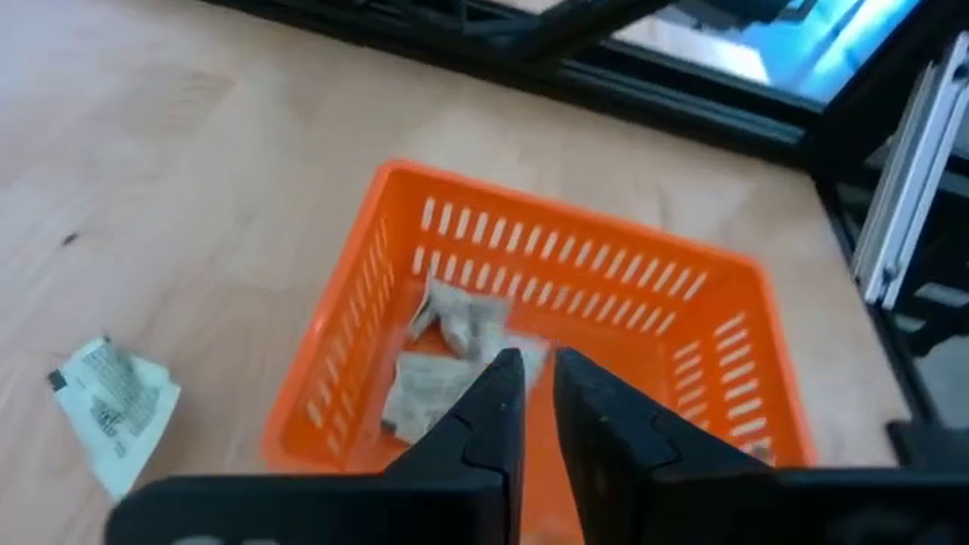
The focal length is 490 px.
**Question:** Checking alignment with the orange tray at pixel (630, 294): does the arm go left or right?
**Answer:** right

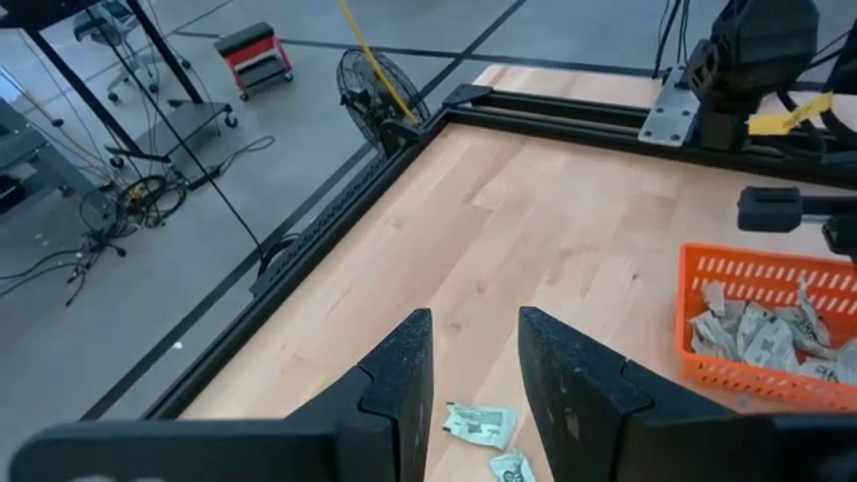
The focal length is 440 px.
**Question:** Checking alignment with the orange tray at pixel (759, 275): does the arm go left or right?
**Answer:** right

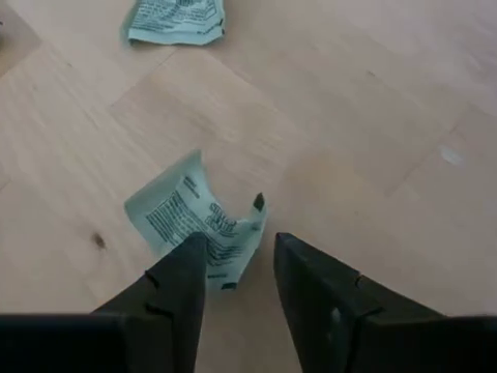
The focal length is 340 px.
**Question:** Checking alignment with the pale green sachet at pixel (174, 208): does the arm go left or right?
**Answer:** left

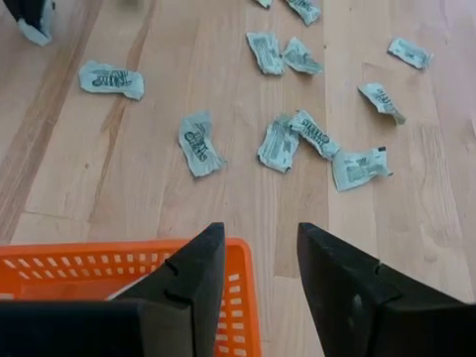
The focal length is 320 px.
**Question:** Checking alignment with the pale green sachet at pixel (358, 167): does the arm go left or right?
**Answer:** right

